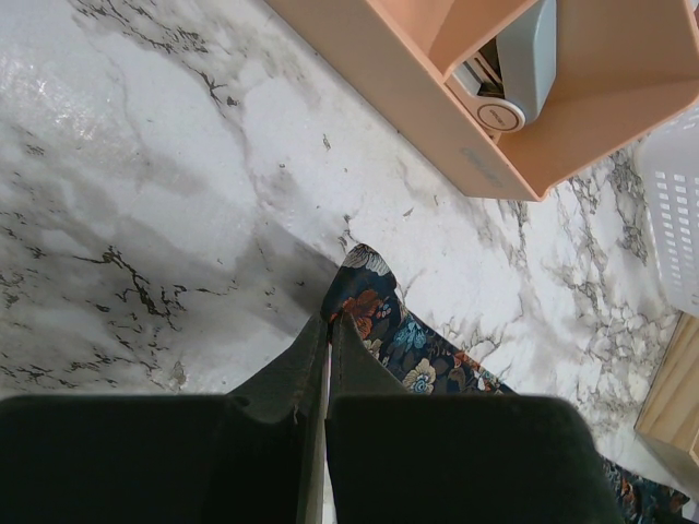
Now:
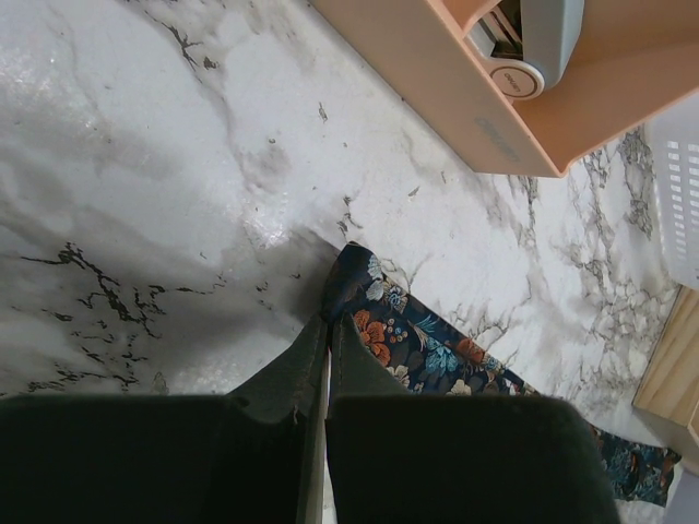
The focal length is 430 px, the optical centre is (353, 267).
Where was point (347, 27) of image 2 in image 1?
[348, 72]
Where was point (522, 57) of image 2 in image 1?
[504, 96]
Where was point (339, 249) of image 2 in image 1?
[339, 260]
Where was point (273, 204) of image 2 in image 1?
[282, 219]
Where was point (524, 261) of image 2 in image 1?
[516, 280]
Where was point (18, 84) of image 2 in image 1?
[81, 118]
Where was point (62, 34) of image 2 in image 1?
[118, 80]
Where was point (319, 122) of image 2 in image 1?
[323, 151]
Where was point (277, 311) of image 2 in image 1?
[283, 314]
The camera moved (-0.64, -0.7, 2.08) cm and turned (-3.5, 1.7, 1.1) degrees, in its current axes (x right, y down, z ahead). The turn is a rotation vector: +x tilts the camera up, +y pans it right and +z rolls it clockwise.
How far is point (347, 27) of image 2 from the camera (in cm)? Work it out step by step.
Match in image 1: (348, 72)
Lens distortion: small
With the camera's turn undone = (348, 72) rotated by (3.5, -1.7, -1.1) degrees = (331, 39)
Shift in x = 331 - 347 = -16 px
Pixels from centre = 331 - 353 = -22 px
Depth = (focal length * move right - pixels from centre * move ahead) / shift = (430 * (-0.64) - (-22) * 2.08) / (-16) = (-275.2 - (-45.76)) / (-16) = -229.44 / (-16) = 14.3 cm
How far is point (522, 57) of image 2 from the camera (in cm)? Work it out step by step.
Match in image 1: (504, 96)
Lens distortion: small
With the camera's turn undone = (504, 96) rotated by (3.5, -1.7, -1.1) degrees = (490, 64)
Shift in x = 490 - 522 = -32 px
Pixels from centre = 490 - 353 = 137 px
Depth = (focal length * move right - pixels from centre * move ahead) / shift = (430 * (-0.64) - 137 * 2.08) / (-32) = (-275.2 - 284.96) / (-32) = -560.16 / (-32) = 17.5 cm
